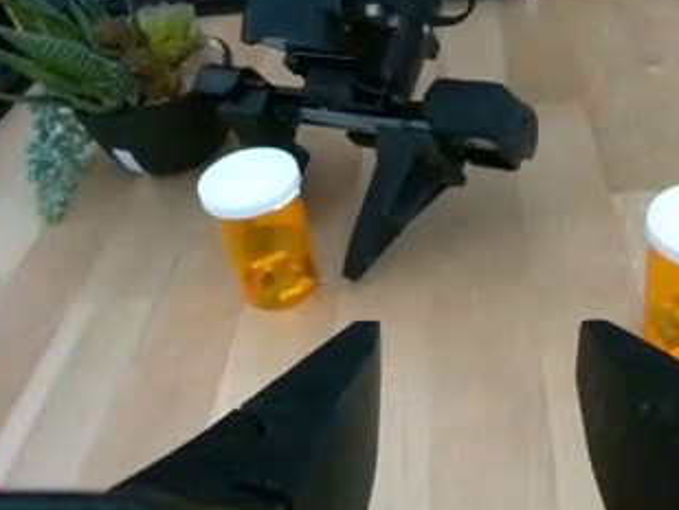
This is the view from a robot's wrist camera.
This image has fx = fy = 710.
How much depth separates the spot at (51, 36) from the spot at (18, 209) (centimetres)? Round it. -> 7
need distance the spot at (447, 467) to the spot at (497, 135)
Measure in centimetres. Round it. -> 15
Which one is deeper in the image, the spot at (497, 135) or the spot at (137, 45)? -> spot at (137, 45)
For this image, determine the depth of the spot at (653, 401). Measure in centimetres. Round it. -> 8
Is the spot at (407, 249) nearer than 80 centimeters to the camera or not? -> Yes.
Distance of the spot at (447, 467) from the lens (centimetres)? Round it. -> 27
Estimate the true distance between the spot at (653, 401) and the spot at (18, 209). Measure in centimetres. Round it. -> 44
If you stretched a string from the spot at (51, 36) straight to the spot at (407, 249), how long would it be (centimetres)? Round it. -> 22
